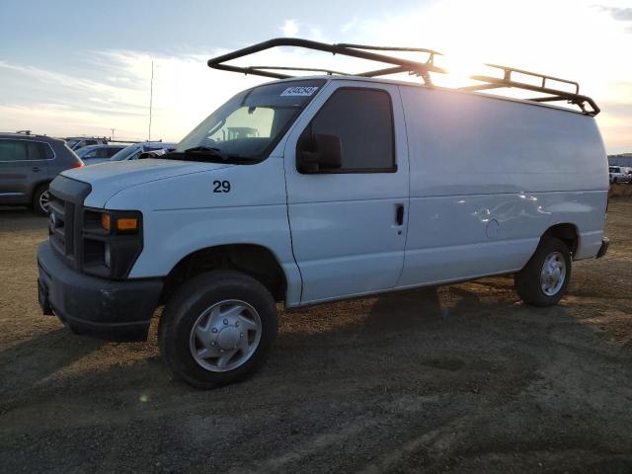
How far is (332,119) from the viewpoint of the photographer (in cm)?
395

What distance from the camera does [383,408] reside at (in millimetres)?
3404

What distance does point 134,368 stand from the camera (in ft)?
12.8

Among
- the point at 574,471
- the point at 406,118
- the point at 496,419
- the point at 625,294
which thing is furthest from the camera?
the point at 625,294

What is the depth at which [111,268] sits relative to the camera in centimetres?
316

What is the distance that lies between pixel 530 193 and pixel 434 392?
2.55 m

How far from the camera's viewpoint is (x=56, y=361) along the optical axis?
396cm

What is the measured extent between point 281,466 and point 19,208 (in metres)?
12.9

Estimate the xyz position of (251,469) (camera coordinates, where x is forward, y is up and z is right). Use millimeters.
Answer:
(2727, -1198, -333)

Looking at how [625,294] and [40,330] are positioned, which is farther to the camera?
[625,294]

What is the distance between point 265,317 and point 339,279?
67cm

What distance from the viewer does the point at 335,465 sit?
2771 mm

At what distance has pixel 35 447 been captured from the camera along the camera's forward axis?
2.88 metres

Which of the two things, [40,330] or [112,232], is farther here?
[40,330]

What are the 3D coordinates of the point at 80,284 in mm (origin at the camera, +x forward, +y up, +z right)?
(3211, -291, -1429)

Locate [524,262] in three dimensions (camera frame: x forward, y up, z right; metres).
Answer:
(5.50, -0.26, 2.17)

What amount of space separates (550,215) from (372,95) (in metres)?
2.55

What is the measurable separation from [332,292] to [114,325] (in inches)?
62.8

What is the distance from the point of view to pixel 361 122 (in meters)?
4.10

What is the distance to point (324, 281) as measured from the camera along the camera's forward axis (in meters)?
3.96

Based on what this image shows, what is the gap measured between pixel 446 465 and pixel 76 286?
237 cm

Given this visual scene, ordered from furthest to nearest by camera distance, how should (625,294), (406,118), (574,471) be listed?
(625,294)
(406,118)
(574,471)

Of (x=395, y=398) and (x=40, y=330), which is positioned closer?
(x=395, y=398)
